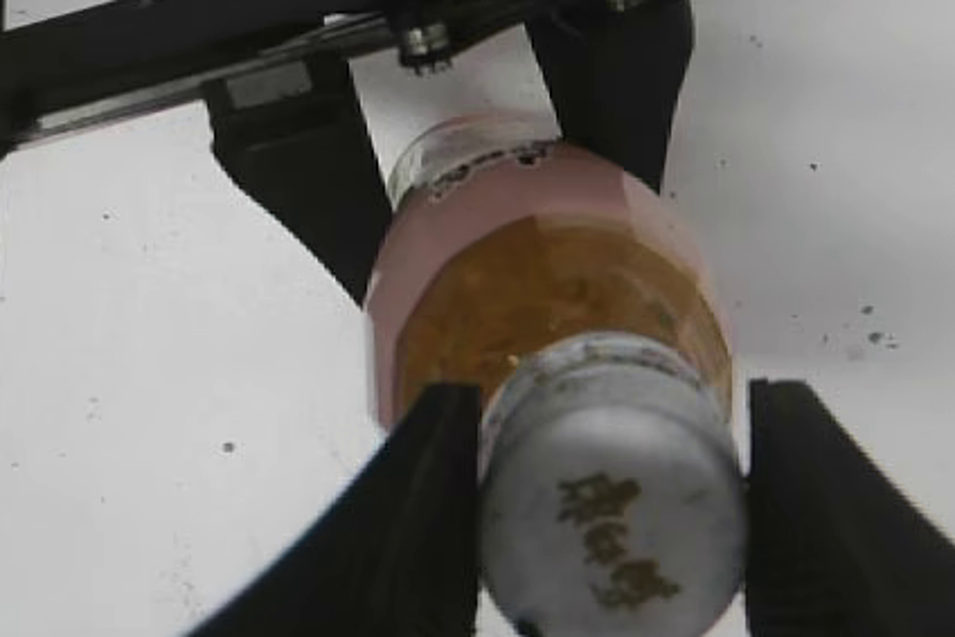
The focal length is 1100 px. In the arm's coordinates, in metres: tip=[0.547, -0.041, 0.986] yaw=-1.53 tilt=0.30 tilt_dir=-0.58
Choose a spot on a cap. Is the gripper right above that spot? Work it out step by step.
Cap: at (611, 527)
Spot straight below the gripper: (618, 468)
Gap right in the picture ≈ -0.003 m
Gap up in the picture ≈ -0.003 m
Picture right, in the arm's axes = (cos(yaw), sin(yaw)) = (cos(-1.53), sin(-1.53)) = (0.041, -0.999)
Picture up, in the arm's axes = (-sin(yaw), cos(yaw)) = (0.999, 0.041)
Move = gap right × picture right + gap up × picture up = -0.003 × (0.041, -0.999) + (-0.003) × (0.999, 0.041) = (-0.003, 0.003) m
Target = tip + move = (0.547, -0.041) + (-0.003, 0.003) = (0.544, -0.038) m
Distance to move = √((-0.003)² + 0.003²) = 0.004 m
Lined up (within 0.02 m)? 0.004 < 0.02, so yes
